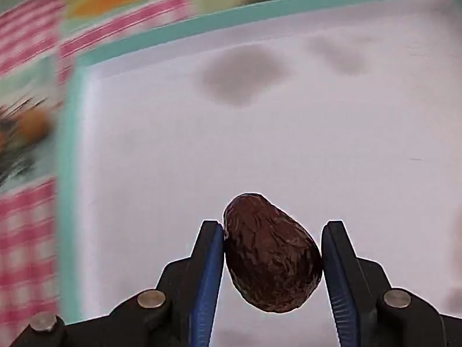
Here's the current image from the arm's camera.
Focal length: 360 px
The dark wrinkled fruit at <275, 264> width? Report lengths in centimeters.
Looks like 3.6 cm.
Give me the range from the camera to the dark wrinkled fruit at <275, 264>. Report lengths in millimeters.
105 mm.
